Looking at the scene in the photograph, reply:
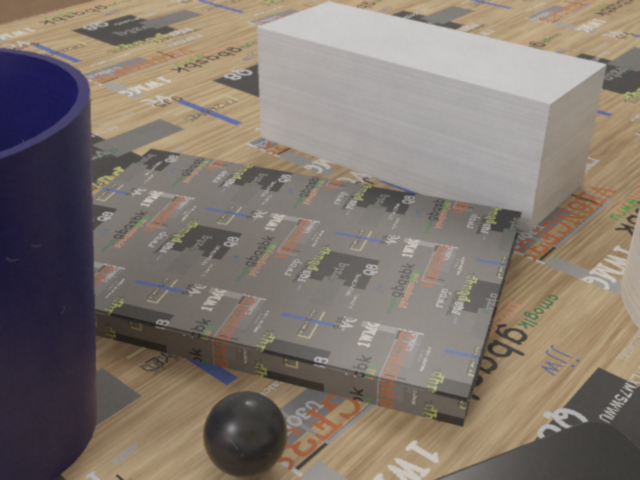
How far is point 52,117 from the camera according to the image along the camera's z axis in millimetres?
244

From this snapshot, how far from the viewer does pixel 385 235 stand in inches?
13.83

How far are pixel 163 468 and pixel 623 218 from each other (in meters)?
0.249

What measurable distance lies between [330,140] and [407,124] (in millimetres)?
52

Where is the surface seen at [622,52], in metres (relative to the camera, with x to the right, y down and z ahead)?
(0.219, -0.136, 0.591)

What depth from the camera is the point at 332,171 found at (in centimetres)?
42.9

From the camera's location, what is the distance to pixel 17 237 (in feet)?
0.647

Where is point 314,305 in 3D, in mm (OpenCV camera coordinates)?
(-2, 25, 308)

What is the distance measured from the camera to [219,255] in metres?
0.337

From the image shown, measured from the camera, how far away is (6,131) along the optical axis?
254 millimetres

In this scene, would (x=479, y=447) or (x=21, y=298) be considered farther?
(x=479, y=447)

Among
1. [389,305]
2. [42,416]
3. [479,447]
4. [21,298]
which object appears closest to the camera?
[21,298]

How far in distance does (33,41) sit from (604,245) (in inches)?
17.29

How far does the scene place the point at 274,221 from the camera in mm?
361

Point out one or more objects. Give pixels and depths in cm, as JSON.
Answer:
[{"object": "ball", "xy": [245, 434], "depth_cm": 23.8}]

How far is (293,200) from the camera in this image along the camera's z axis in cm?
37.7

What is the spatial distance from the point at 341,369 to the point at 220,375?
45 mm

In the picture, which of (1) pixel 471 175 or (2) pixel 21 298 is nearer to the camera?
(2) pixel 21 298
